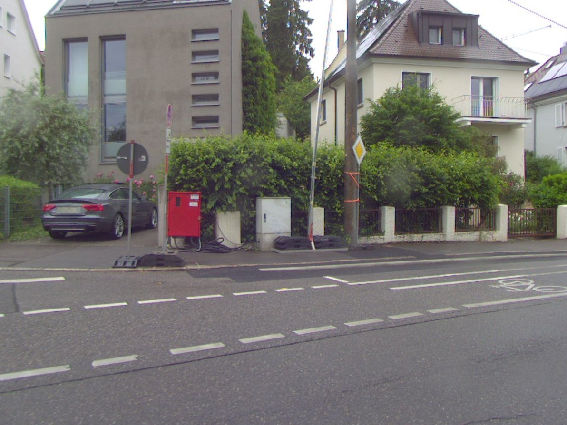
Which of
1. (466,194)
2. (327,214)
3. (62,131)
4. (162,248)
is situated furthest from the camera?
(466,194)

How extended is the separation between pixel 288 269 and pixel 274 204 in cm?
308

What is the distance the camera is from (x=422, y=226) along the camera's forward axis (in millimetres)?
14346

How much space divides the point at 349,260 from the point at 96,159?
1274 centimetres

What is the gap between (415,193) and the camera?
14.2m

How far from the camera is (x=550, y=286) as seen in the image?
7.93m

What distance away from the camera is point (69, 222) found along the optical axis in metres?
11.1

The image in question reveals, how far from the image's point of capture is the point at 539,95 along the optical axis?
35617mm

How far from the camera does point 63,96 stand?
1505cm

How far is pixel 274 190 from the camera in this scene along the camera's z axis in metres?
11.6

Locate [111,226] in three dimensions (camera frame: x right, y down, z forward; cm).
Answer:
(-444, 35, 1182)

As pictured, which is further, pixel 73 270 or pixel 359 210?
pixel 359 210

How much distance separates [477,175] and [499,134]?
11877 millimetres

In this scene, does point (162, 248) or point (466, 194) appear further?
point (466, 194)

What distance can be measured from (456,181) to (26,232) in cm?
1264

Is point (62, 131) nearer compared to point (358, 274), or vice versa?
point (358, 274)

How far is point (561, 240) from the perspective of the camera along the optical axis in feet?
50.9

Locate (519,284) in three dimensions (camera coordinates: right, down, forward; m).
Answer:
(3.85, 1.12, 7.97)

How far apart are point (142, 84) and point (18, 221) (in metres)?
7.81

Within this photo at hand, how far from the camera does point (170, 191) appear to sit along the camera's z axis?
10.2 meters

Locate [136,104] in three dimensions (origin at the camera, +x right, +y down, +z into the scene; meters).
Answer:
(-5.85, -4.12, 18.10)

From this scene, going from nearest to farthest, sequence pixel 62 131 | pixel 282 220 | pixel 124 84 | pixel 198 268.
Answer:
pixel 198 268 → pixel 282 220 → pixel 62 131 → pixel 124 84

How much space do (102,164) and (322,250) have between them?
11.3 metres
